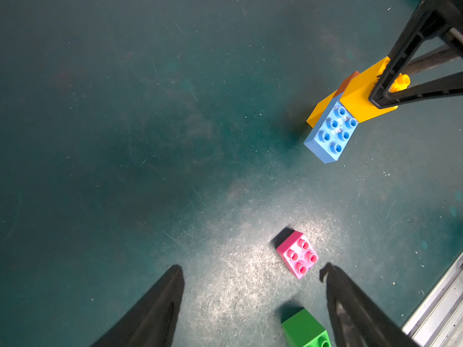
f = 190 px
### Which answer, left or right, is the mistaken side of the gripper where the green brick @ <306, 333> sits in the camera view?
Left

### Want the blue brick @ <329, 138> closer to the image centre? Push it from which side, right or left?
Right

